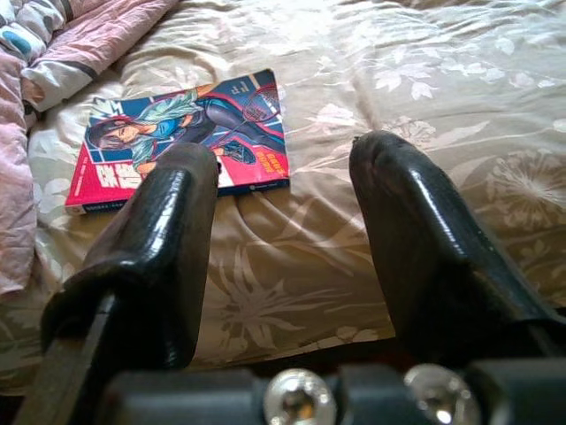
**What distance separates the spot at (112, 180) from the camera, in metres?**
0.339 metres.

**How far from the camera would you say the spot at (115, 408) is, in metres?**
0.047 metres.

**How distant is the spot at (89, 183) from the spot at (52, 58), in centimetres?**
20.0 centimetres.

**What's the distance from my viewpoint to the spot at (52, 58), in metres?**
0.424 metres.

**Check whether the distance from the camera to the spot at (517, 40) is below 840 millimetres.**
Yes.

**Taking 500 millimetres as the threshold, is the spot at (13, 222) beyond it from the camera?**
No.

